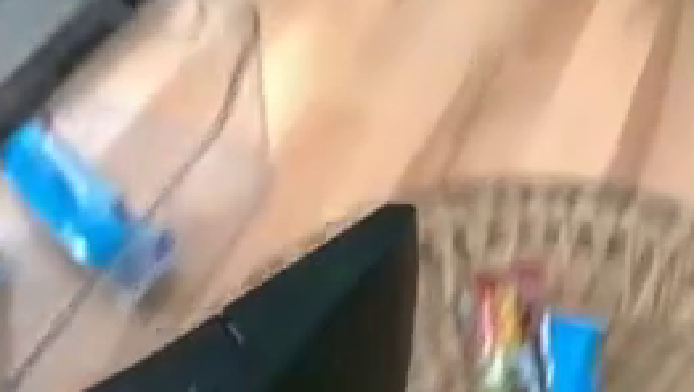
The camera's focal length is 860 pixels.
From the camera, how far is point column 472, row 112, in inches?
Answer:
About 19 inches
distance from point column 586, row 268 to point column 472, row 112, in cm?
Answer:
About 12 centimeters
